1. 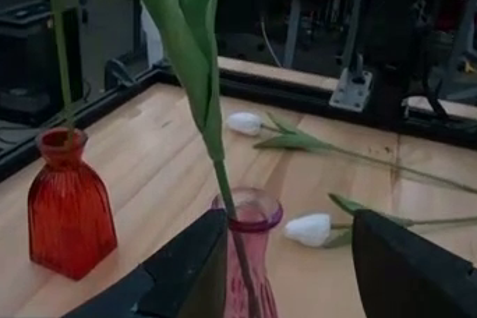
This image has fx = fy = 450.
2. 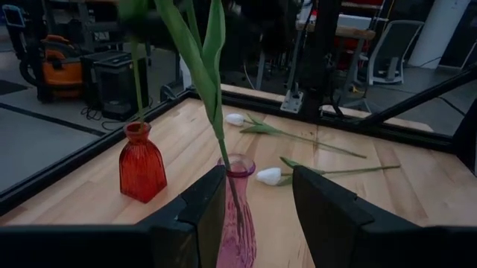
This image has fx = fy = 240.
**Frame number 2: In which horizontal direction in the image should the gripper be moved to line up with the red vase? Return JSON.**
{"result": "left"}

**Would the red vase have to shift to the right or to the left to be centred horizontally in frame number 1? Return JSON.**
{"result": "right"}

